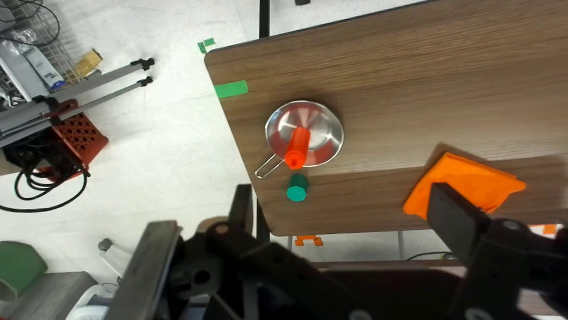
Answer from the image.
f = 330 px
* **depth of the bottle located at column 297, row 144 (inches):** 21.2
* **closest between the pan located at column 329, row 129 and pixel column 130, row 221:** pan located at column 329, row 129
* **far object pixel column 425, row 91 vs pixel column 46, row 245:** pixel column 46, row 245
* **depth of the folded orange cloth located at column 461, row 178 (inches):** 22.8
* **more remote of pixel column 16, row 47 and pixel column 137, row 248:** pixel column 16, row 47
